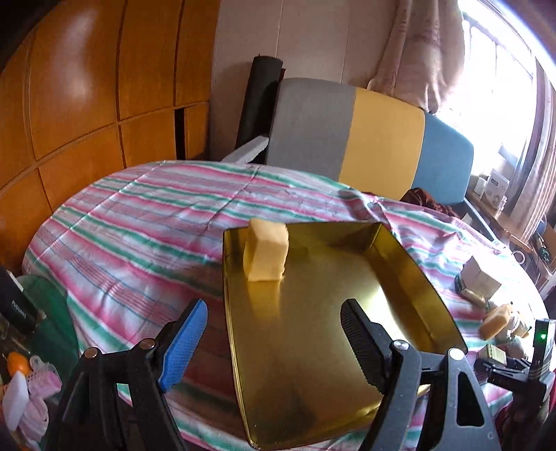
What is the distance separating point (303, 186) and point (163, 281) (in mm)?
399

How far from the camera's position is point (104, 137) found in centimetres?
53.4

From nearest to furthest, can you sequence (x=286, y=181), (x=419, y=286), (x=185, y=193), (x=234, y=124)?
(x=419, y=286)
(x=185, y=193)
(x=286, y=181)
(x=234, y=124)

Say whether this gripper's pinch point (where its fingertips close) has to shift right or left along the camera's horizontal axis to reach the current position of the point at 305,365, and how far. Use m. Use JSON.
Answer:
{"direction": "right", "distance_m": 0.036}

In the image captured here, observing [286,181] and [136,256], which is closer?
[136,256]

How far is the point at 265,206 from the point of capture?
449mm

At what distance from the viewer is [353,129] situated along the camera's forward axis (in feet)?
2.81

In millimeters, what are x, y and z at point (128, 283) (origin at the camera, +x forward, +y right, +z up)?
(264, -216, -61)

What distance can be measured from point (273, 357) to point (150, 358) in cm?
18.0

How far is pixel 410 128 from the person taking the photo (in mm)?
772

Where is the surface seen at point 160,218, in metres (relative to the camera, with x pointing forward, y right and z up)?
(0.393, -0.232, 0.050)

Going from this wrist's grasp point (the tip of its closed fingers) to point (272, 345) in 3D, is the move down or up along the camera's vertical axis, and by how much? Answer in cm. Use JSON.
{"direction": "down", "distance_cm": 8.4}

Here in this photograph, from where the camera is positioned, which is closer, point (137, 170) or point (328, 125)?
point (137, 170)

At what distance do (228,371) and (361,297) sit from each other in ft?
0.68

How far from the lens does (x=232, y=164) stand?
0.57 m

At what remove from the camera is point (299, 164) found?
1.00 m

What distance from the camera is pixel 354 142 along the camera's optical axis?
2.883 feet

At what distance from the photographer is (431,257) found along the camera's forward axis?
14.48 inches

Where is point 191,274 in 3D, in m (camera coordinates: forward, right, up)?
(0.295, -0.120, -0.047)

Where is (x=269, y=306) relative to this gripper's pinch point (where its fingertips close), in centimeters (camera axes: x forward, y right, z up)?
(13.8, -0.4, -4.8)

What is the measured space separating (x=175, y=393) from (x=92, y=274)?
243 mm

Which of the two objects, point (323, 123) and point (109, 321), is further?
point (323, 123)

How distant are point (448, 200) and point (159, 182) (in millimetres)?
1300

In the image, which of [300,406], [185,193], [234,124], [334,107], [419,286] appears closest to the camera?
[300,406]

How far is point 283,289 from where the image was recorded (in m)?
0.29

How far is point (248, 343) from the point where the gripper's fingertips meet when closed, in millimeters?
129

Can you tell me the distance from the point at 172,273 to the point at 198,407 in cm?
19.5
